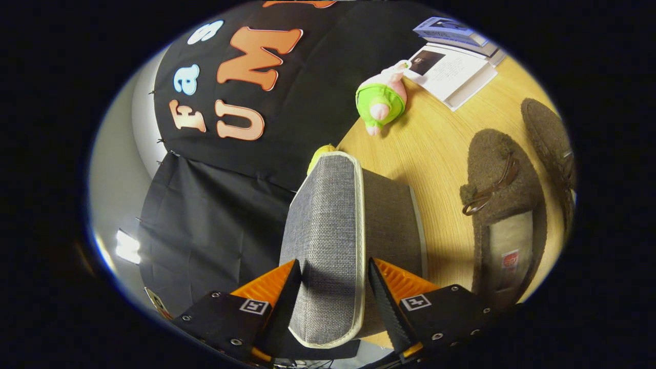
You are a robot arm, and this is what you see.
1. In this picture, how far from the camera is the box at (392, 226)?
8.0 in
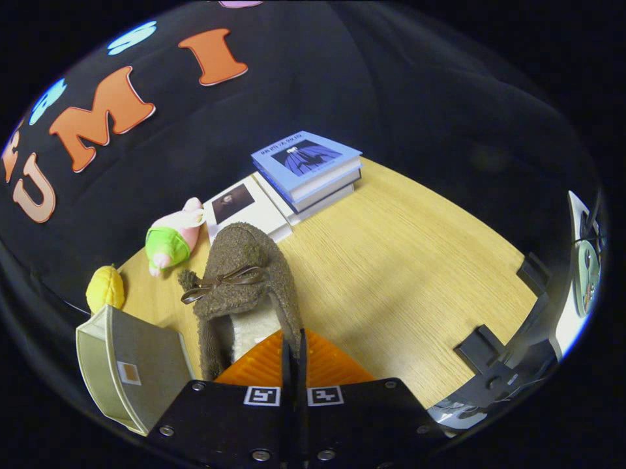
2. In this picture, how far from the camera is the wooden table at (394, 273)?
11.9 in
